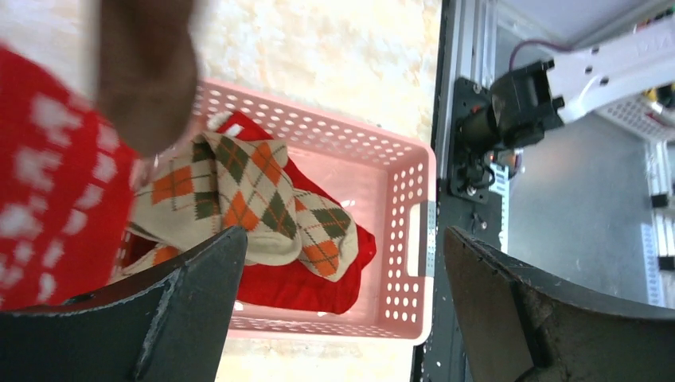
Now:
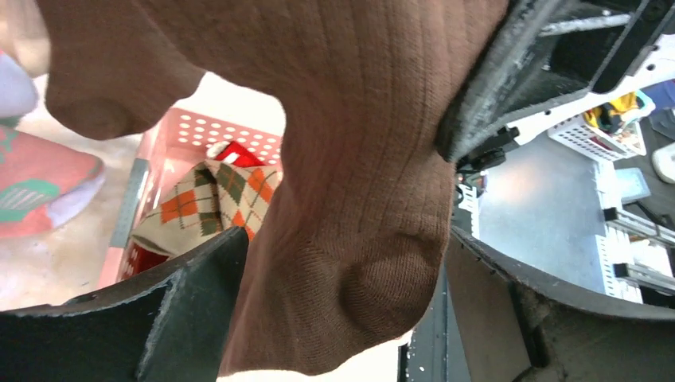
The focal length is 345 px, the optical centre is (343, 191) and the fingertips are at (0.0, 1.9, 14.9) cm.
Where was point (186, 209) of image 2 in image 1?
[181, 188]
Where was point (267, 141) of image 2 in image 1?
[274, 111]
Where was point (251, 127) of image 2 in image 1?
[257, 96]
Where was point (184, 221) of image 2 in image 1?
[177, 202]
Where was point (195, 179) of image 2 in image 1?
[193, 154]
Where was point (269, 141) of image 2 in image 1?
[277, 111]
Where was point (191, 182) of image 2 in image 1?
[188, 157]
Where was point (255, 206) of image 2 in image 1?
[258, 186]
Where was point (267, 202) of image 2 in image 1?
[272, 181]
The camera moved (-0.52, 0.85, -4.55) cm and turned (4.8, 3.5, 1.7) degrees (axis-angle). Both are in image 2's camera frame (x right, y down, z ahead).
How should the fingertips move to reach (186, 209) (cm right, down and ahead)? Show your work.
Same point in image 1: (181, 188)
Lens distortion: small
Corrected for the turn = (181, 188) rotated by (-4.8, -3.5, -1.7) degrees = (154, 223)
Disparity in x = 154 − 186 = -32 px
Pixels from centre = 154 − 343 = -189 px
Depth = (focal length × move right − pixels from centre × move ahead) ÷ disparity = (345 × (-0.52) − (-189) × (-4.55)) ÷ (-32) = (-179.4 − 859.95) ÷ (-32) = -1039.35 ÷ (-32) = 32.5 cm
Right of the camera = (x − centre x) × depth ÷ focal length = (186 − 343) × 32.5 ÷ 345 = -14.8 cm
Down from the camera = (y − centre y) × depth ÷ focal length = (209 − 191) × 32.5 ÷ 345 = 1.7 cm
From the fingertips = (right, down, depth) − fingertips = (-14.8, 1.7, 32.5) − (0.0, 1.9, 14.9) = (-14.8, -0.2, 17.6) cm
Between the fingers? no
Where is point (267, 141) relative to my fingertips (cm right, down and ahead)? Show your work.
Same point in image 1: (274, 111)
Lens distortion: small
Corrected for the turn = (274, 111) rotated by (-4.8, -3.5, -1.7) degrees = (251, 142)
Disparity in x = 251 − 267 = -16 px
Pixels from centre = 251 − 343 = -92 px
Depth = (focal length × move right − pixels from centre × move ahead) ÷ disparity = (345 × (-0.52) − (-92) × (-4.55)) ÷ (-16) = (-179.4 − 418.6) ÷ (-16) = -598 ÷ (-16) = 37.4 cm
Right of the camera = (x − centre x) × depth ÷ focal length = (267 − 343) × 37.4 ÷ 345 = -8.2 cm
Down from the camera = (y − centre y) × depth ÷ focal length = (141 − 191) × 37.4 ÷ 345 = -5.4 cm
From the fingertips = (right, down, depth) − fingertips = (-8.2, -5.4, 37.4) − (0.0, 1.9, 14.9) = (-8.2, -7.3, 22.5) cm
Between the fingers? no
